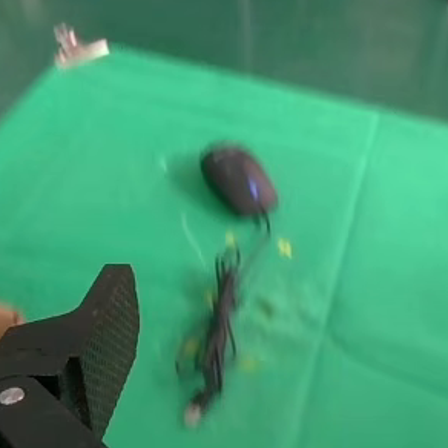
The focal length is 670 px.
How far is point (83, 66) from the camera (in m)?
0.903
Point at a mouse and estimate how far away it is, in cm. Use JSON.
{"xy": [237, 177], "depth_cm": 73.3}
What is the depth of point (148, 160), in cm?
78.8
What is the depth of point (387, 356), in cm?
63.1
